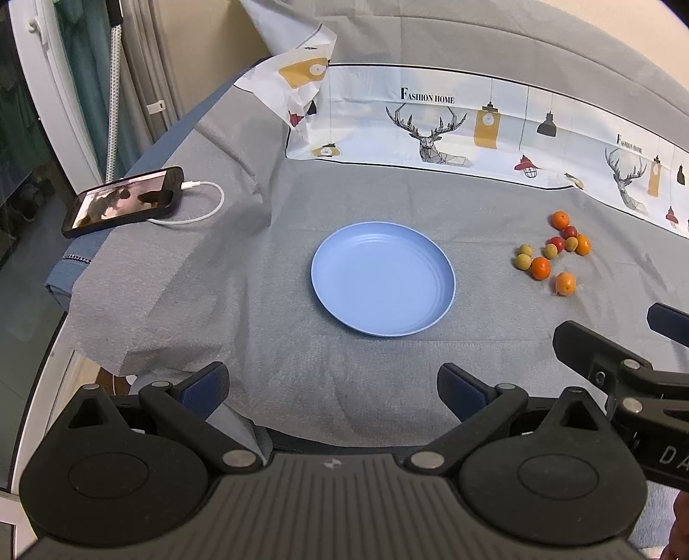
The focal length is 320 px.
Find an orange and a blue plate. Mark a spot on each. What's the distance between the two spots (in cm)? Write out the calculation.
Orange: pixel (541, 265), depth ≈ 43.3 cm
Blue plate: pixel (381, 277), depth ≈ 44.2 cm
Gap across the image ≈ 26.4 cm
Depth gap = 44.2 − 43.3 = 0.9 cm
Total distance = √(gap across the image² + depth gap²) = √(26.4² + 0.9²) = 26.4 cm
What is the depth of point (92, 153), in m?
0.725
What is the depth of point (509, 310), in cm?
41.4
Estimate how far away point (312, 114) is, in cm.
67.8
